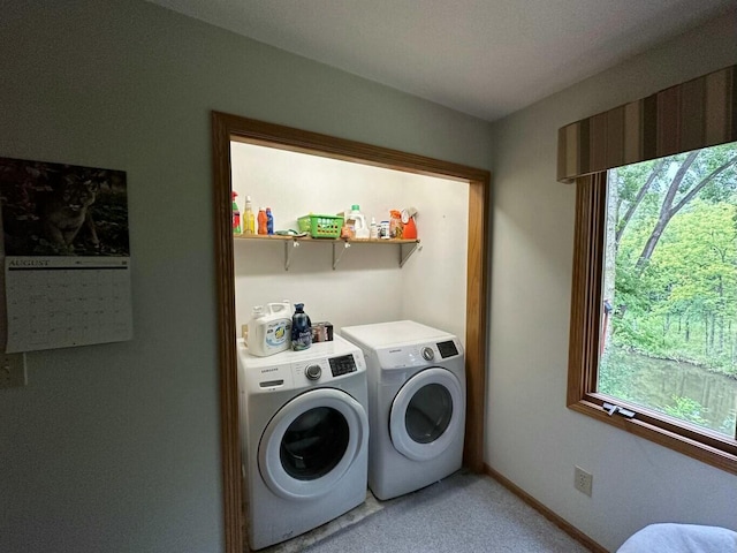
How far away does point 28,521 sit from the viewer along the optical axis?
0.97 metres

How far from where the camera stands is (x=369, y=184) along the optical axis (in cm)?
264

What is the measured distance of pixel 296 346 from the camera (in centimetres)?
173

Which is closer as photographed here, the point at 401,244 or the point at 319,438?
the point at 319,438

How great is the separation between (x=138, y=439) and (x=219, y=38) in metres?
1.52

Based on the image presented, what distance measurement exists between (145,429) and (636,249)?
2.17 metres

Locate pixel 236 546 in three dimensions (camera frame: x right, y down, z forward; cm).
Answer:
(-56, 115, 130)

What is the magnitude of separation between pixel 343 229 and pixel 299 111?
1.01 meters

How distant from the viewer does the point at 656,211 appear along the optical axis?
4.38 feet

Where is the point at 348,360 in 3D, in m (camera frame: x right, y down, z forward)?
(-0.11, 0.45, 1.67)

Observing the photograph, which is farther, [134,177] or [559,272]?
[559,272]

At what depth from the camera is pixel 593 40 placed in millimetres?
1202

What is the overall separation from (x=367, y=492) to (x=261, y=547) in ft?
2.16

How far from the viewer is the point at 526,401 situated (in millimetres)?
1807

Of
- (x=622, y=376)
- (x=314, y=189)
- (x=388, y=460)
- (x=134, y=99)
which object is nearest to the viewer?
(x=134, y=99)

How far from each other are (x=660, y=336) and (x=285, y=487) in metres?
1.84

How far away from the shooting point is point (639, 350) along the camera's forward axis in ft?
4.66

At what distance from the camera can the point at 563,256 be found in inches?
62.3

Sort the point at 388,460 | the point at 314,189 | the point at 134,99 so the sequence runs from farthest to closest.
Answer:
the point at 314,189 > the point at 388,460 > the point at 134,99

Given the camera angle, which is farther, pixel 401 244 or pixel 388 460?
pixel 401 244

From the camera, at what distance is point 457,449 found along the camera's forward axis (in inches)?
80.8

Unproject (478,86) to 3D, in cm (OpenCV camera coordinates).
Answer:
(56, -96, 156)

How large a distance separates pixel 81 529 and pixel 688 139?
247 centimetres
